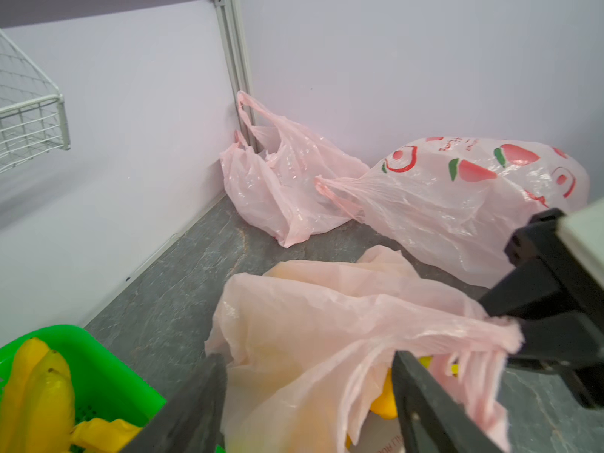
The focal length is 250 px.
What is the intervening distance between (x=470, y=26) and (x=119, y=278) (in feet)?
2.43

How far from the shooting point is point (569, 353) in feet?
0.39

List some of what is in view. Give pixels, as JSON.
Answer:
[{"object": "pink bag", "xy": [310, 321]}]

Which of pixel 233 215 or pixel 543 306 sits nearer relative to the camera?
pixel 543 306

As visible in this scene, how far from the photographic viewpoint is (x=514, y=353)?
0.13 metres

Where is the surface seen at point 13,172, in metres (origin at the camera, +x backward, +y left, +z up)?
(-0.323, 0.365, 0.064)

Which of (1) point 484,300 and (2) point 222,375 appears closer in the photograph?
(2) point 222,375

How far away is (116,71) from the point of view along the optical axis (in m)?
0.40

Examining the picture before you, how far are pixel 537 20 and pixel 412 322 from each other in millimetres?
538

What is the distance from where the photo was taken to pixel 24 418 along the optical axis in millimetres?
225

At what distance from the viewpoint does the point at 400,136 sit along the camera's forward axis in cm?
57.1

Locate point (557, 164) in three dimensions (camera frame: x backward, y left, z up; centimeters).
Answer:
(-37.1, -37.7, 8.5)

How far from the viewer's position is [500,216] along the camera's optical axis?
35.4cm

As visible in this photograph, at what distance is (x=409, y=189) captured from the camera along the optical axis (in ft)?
1.33

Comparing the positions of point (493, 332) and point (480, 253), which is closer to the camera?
point (493, 332)

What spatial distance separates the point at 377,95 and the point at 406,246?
0.32 meters

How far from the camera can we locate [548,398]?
299mm

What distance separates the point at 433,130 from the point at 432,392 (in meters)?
0.58
